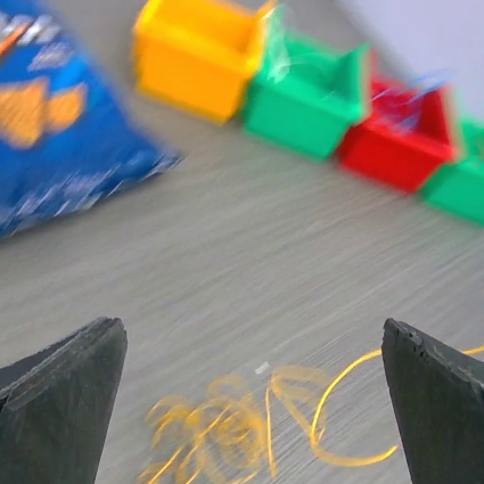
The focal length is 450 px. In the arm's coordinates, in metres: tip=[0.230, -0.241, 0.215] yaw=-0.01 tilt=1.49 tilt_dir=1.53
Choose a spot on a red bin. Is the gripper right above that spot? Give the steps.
Red bin: pixel (396, 156)
Where the gripper would land: (156, 458)
Error right in the image ≈ 0.219 m
Error up in the image ≈ 0.325 m
Image right, in the arm's axes = (cos(yaw), sin(yaw)) = (cos(-0.01), sin(-0.01)) = (1.000, -0.010)
Image up, in the arm's axes = (-sin(yaw), cos(yaw)) = (0.010, 1.000)
Move = error right × image right + error up × image up = 0.219 × (1.000, -0.010) + 0.325 × (0.010, 1.000) = (0.222, 0.323) m
New position = tip + move = (0.230, -0.241) + (0.222, 0.323) = (0.452, 0.082) m
Distance to move = √(0.222² + 0.323²) = 0.392 m
Lined up (within 0.02 m)? 0.392 ≥ 0.02, so no
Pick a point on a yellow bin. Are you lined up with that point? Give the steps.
Yellow bin: pixel (197, 48)
Where the gripper would land: (156, 458)
Error right in the image ≈ -0.020 m, after correcting for the viewing angle (in raw pixels, the point is right of the landing spot)
Error up in the image ≈ 0.355 m
Image right, in the arm's axes = (cos(yaw), sin(yaw)) = (cos(-0.01), sin(-0.01)) = (1.000, -0.010)
Image up, in the arm's axes = (-sin(yaw), cos(yaw)) = (0.010, 1.000)
Move = error right × image right + error up × image up = -0.020 × (1.000, -0.010) + 0.355 × (0.010, 1.000) = (-0.016, 0.355) m
New position = tip + move = (0.230, -0.241) + (-0.016, 0.355) = (0.214, 0.114) m
Distance to move = √((-0.016)² + 0.355²) = 0.355 m
Lined up (within 0.02 m)? 0.355 ≥ 0.02, so no
